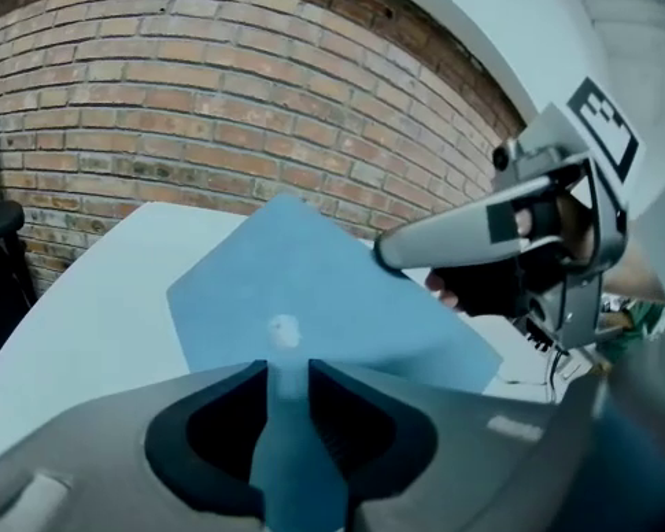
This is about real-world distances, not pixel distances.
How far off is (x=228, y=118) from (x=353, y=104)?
316 millimetres

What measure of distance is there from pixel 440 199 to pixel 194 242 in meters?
0.795

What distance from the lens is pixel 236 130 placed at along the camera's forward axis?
0.398 meters

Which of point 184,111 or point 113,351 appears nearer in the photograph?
point 113,351

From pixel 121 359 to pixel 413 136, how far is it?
2.523 ft

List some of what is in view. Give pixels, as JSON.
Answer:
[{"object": "notebook", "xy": [299, 298]}]

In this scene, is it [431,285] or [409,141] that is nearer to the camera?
[431,285]

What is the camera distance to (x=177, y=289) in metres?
0.158

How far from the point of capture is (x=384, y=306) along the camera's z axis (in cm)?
11.9

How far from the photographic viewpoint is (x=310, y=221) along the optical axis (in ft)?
0.539

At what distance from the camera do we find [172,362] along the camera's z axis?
0.114 m

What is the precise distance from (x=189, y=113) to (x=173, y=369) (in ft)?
1.718

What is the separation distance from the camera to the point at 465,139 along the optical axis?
634 mm

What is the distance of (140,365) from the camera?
99mm

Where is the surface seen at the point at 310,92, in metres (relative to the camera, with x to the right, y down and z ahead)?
(-0.037, -0.419, 0.412)

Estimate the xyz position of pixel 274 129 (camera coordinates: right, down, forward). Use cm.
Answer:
(-12.8, -33.0, 43.0)

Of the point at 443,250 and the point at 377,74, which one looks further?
the point at 377,74

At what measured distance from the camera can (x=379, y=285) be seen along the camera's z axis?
12.6cm
